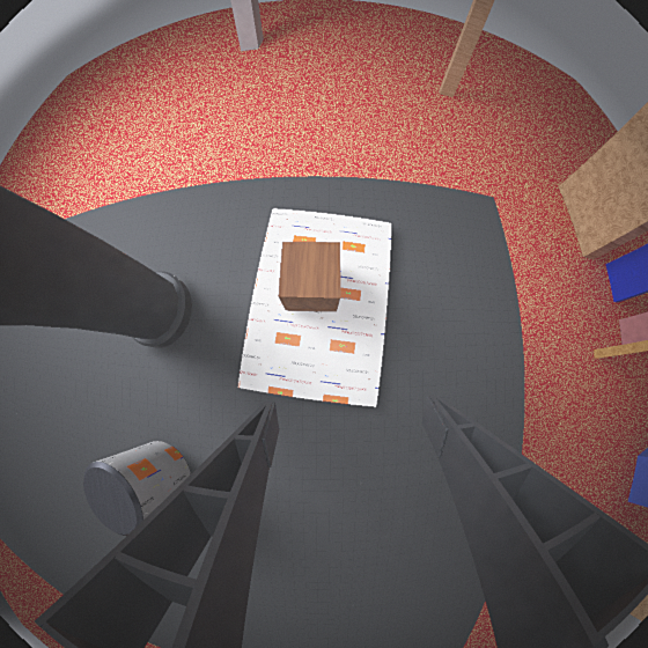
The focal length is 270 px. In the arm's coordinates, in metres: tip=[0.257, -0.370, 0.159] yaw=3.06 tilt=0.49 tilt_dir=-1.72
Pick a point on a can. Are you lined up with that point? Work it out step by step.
Can: pixel (133, 484)
Where the gripper would land: (334, 392)
Offset right in the picture ≈ -0.171 m
Offset up in the picture ≈ -0.078 m
Picture right, in the arm's axes = (cos(yaw), sin(yaw)) = (cos(3.06), sin(3.06)) = (-0.997, 0.082)
Picture up, in the arm's axes = (-sin(yaw), cos(yaw)) = (-0.082, -0.997)
Move = offset right × picture right + offset up × picture up = -0.171 × (-0.997, 0.082) + (-0.078) × (-0.082, -0.997) = (0.177, 0.064) m
Target = tip + move = (0.257, -0.370) + (0.177, 0.064) = (0.434, -0.306) m
Distance to move = √(0.177² + 0.064²) = 0.188 m
Lined up (within 0.02 m)? 0.188 ≥ 0.02, so no
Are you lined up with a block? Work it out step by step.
Block: pixel (309, 275)
Where the gripper would land: (334, 392)
Offset right in the picture ≈ -0.022 m
Offset up in the picture ≈ 0.103 m
Picture right, in the arm's axes = (cos(yaw), sin(yaw)) = (cos(3.06), sin(3.06)) = (-0.997, 0.082)
Picture up, in the arm's axes = (-sin(yaw), cos(yaw)) = (-0.082, -0.997)
Move = offset right × picture right + offset up × picture up = -0.022 × (-0.997, 0.082) + 0.103 × (-0.082, -0.997) = (0.013, -0.104) m
Target = tip + move = (0.257, -0.370) + (0.013, -0.104) = (0.270, -0.474) m
Distance to move = √(0.013² + (-0.104)²) = 0.105 m
Lined up (within 0.02 m)? 0.105 ≥ 0.02, so no
